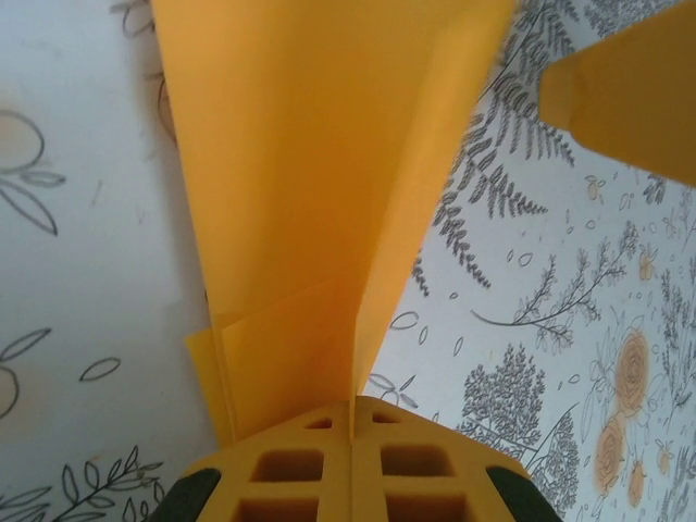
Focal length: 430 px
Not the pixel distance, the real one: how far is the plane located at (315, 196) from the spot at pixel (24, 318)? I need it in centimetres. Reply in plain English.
The direct distance between the plane located at (315, 196) and the spot at pixel (24, 318) works out to 5.5 centimetres.

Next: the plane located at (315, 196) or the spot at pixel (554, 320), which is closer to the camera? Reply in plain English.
Between the plane located at (315, 196) and the spot at pixel (554, 320), the one closer to the camera is the plane located at (315, 196).

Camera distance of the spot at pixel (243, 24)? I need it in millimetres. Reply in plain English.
The spot at pixel (243, 24) has a depth from the camera of 80 millimetres.

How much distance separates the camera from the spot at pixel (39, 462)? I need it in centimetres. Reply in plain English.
Seen from the camera, the spot at pixel (39, 462) lies at a depth of 6.5 centimetres.

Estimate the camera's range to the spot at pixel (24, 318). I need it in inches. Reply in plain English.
The depth of the spot at pixel (24, 318) is 2.5 inches.

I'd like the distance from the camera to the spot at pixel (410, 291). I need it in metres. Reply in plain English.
The spot at pixel (410, 291) has a depth from the camera of 0.112 metres.

